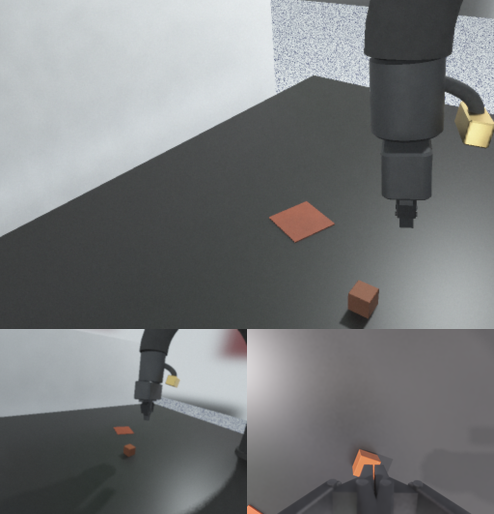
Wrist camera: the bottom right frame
Input: I'm trying to figure out how much farther back the surface at x=430, y=413 is than the surface at x=315, y=340. Any idea?
Output: 3 cm
Input: Find the distance between the cube at pixel x=364, y=459 and the camera.
Options: 10 cm | 21 cm
Output: 21 cm
Input: Is the surface at x=380, y=425 more distant from the camera than 10 cm?
Options: Yes | No
Output: Yes
Input: What is the distance between the cube at pixel x=364, y=459 and the surface at x=276, y=399, measured point to point?
Options: 5 cm | 3 cm | 8 cm | 13 cm
Output: 13 cm
Input: What's the z-distance of the surface at x=353, y=427 from the camera?
Options: 46 cm | 23 cm | 32 cm
Output: 23 cm
Input: Figure out whether the surface at x=439, y=471 or the surface at x=334, y=341 is nearer the camera.
Options: the surface at x=439, y=471 | the surface at x=334, y=341
Output: the surface at x=334, y=341
Input: What's the depth to the surface at x=276, y=399?
Options: 13 cm | 21 cm
Output: 21 cm
